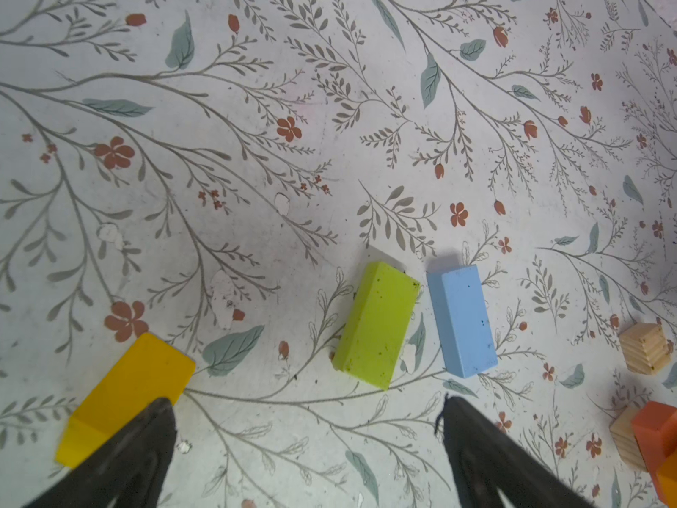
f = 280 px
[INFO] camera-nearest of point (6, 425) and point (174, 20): point (6, 425)
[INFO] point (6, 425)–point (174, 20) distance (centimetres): 19.6
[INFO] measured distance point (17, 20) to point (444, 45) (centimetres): 25.4
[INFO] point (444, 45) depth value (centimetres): 22.0
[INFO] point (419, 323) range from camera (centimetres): 18.8
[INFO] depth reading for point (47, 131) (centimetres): 12.0
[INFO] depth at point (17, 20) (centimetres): 11.9
